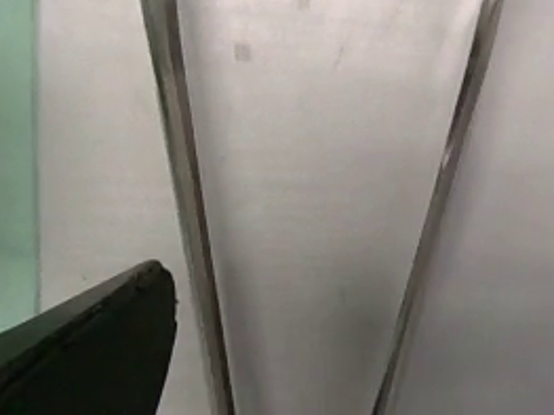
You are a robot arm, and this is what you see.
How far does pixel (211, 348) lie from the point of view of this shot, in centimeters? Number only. 24.6
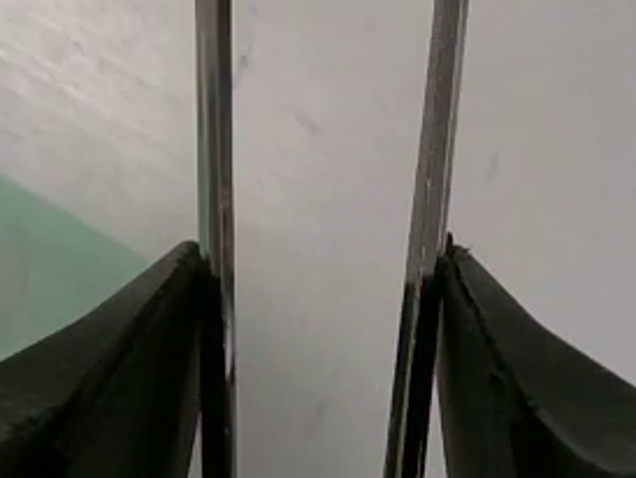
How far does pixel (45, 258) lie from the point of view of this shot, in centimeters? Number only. 32.8
